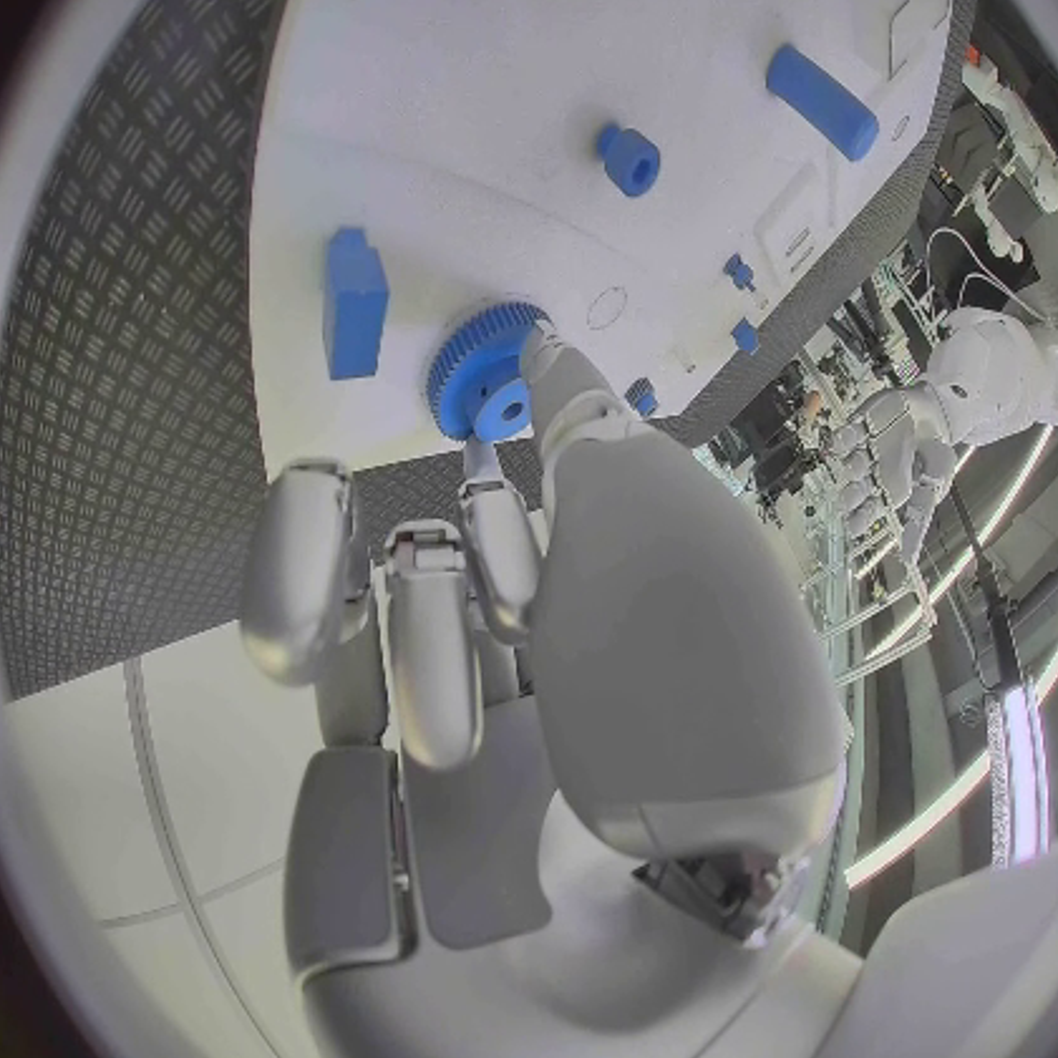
Give the 3D coordinates of the blue gear relative to the camera origin, in cm, with the axis convention x right, y down, z forward. (-4.0, -3.4, 12.9)
